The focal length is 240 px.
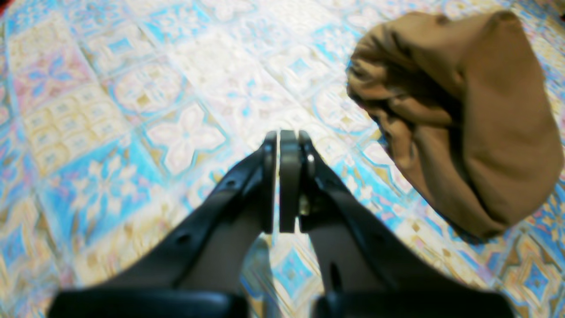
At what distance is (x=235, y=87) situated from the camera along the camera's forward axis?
31.1cm

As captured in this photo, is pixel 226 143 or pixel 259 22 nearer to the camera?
pixel 226 143

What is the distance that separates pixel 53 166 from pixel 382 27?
1.289ft

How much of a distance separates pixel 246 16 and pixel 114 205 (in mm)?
335

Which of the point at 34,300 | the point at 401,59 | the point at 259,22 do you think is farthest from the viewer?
the point at 259,22

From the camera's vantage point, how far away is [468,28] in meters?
0.231

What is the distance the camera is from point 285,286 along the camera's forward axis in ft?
0.698

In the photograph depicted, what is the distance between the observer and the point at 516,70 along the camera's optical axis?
0.239 meters

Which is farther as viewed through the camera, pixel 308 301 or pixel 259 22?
pixel 259 22

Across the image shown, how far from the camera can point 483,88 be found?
23.5cm

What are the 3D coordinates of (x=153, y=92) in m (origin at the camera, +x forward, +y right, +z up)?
(0.294, -0.164, 0.084)

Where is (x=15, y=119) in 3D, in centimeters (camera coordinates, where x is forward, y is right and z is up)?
(26.0, -30.2, 4.7)

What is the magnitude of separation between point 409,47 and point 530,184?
0.177m

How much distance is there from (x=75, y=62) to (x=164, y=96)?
5.18 inches

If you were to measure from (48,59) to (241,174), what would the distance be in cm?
38.8

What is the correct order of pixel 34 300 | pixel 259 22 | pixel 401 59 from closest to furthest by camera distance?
pixel 34 300, pixel 401 59, pixel 259 22

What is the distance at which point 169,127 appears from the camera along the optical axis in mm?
274

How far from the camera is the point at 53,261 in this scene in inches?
7.97

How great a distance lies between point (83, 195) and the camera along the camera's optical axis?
0.230 m

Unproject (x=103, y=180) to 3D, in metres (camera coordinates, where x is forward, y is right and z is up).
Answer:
(0.239, -0.184, -0.019)

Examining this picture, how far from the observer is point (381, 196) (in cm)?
26.1

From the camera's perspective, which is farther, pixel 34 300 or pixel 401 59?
pixel 401 59

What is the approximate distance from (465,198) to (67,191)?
388 millimetres
